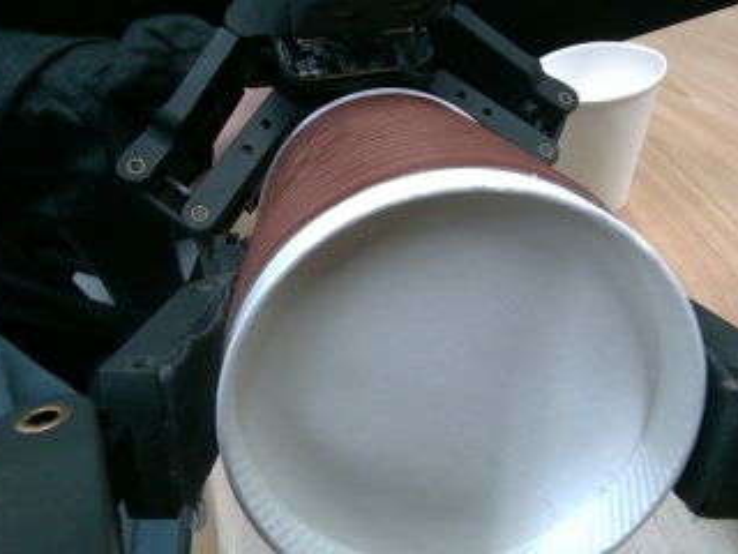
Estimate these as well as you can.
Taking depth into account, what's the distance between pixel (x=453, y=421) and pixel (x=467, y=33)?
A: 0.072 meters B: 0.243 meters C: 0.132 meters
C
Determine whether pixel (x=540, y=171) is located at a distance greater than 0.1 meters from the camera.
A: Yes B: No
B
Checking: how far is pixel (x=409, y=428) from my camera right now?
A: 0.070 meters B: 0.136 meters C: 0.019 meters D: 0.036 meters
A
How distant is pixel (x=536, y=181) from pixel (x=409, y=428)?
A: 0.037 meters B: 0.160 meters C: 0.331 meters D: 0.077 meters
A
